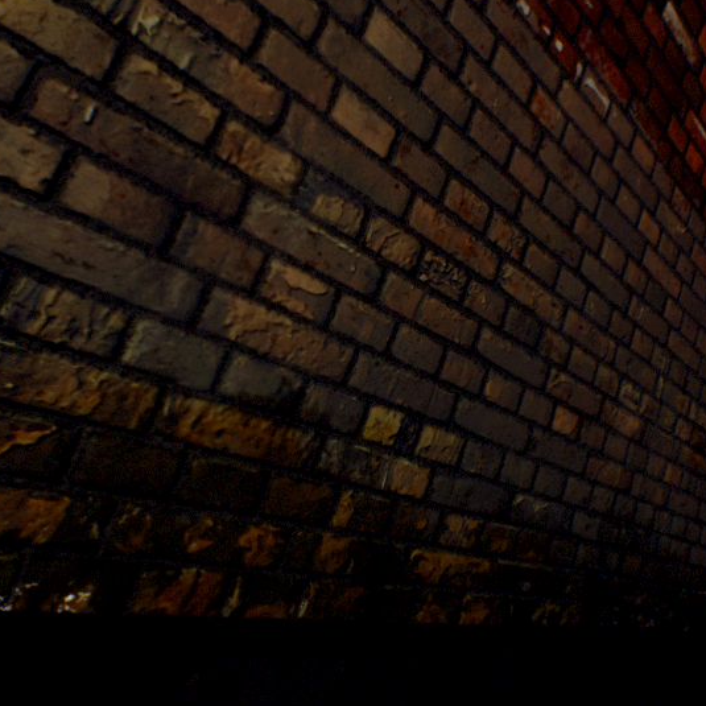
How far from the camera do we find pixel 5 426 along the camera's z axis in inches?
23.6

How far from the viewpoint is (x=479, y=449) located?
1.08 m

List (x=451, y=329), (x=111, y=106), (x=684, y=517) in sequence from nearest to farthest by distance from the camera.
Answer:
(x=111, y=106) < (x=451, y=329) < (x=684, y=517)

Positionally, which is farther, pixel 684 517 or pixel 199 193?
pixel 684 517

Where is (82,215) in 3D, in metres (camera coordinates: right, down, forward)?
(-0.39, -0.20, 0.62)

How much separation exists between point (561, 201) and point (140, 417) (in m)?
1.17

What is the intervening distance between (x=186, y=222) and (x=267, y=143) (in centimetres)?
21

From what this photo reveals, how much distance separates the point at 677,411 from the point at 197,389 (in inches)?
70.8

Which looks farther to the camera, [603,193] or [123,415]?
[603,193]

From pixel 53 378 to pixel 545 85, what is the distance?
1.29 m

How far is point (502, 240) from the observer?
1.06 metres

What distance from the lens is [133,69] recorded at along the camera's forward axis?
0.64 m

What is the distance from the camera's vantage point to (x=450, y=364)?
1006mm

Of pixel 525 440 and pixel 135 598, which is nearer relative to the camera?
pixel 135 598

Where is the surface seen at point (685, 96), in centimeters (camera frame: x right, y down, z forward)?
(118, -91, 144)

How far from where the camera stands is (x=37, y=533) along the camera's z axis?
0.63m

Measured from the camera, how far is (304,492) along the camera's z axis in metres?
0.84

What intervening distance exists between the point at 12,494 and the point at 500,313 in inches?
40.3

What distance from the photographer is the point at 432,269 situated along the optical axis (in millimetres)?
955

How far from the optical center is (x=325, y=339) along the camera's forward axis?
2.73ft

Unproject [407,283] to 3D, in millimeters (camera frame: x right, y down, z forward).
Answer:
(120, -154, 923)

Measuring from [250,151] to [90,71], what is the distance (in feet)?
0.79

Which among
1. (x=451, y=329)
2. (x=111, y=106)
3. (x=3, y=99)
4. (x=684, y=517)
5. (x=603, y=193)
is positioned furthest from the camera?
(x=684, y=517)
